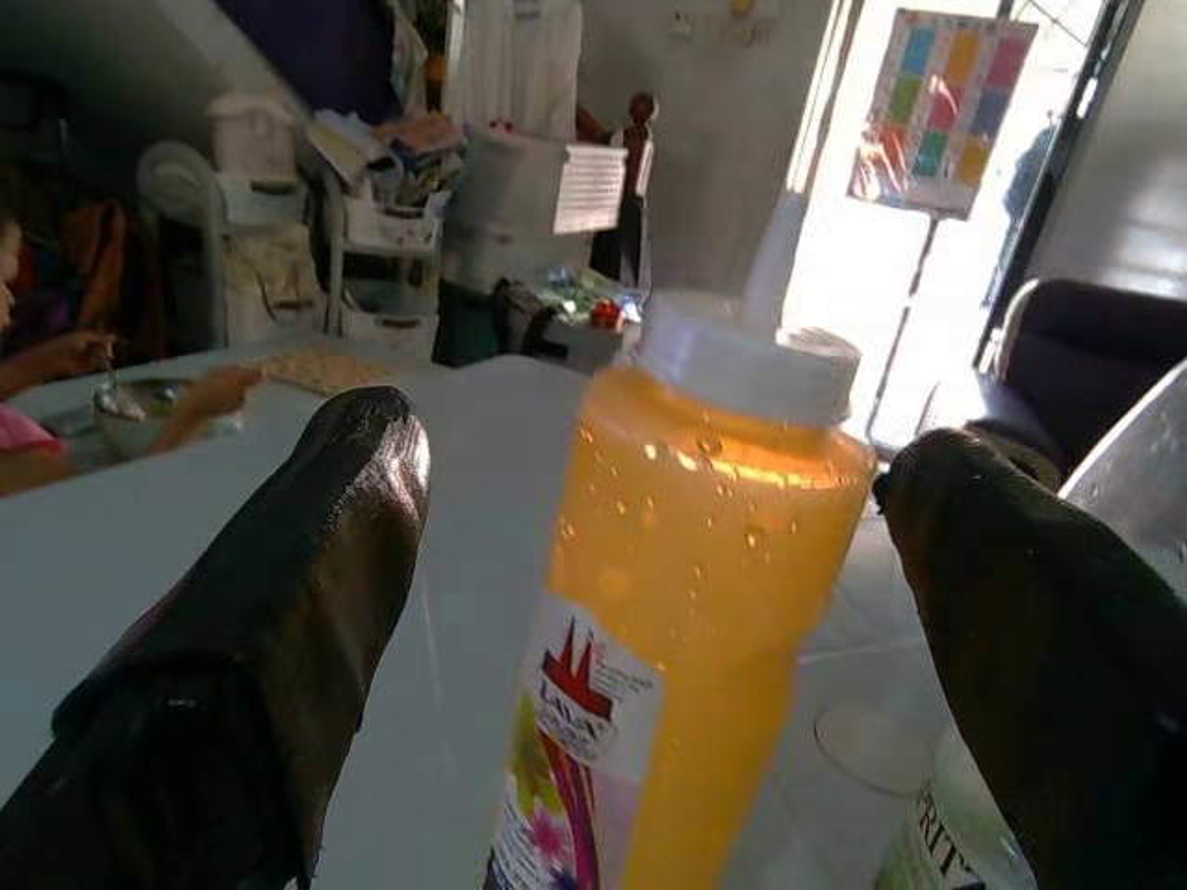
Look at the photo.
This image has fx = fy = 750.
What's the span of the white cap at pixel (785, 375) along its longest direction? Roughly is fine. Maybe 0.03 metres.
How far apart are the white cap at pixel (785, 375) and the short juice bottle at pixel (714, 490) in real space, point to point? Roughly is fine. Looks like 0.02 metres.
